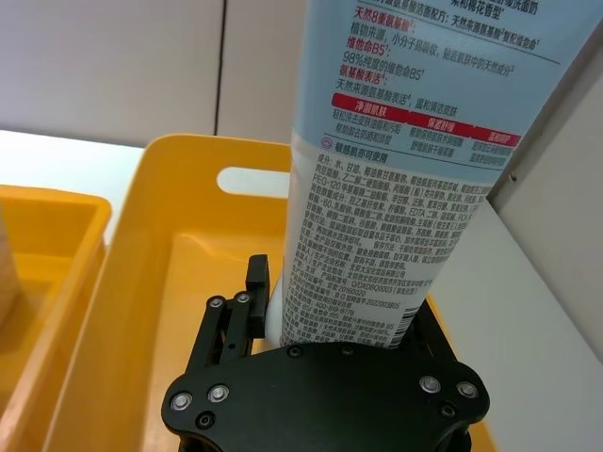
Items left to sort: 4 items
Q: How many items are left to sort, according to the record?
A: 4 items.
Q: Find the distance between the surface at column 483, row 356 and the pouch at column 415, row 141.
A: 33.0 centimetres
Q: By what amount is the surface at column 114, row 289 deeper than the pouch at column 415, row 141?
A: 12.9 centimetres
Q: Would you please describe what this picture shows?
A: A black gripper holds a light blue and white package covered in printed Chinese text above an orange-yellow bin, with another such bin to the left and a pale wall behind.
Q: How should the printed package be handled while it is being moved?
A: It should be gripped firmly but gently, so that it neither slips nor is squeezed hard enough to leak.
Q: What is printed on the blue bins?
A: The bins are orange-yellow, not blue.
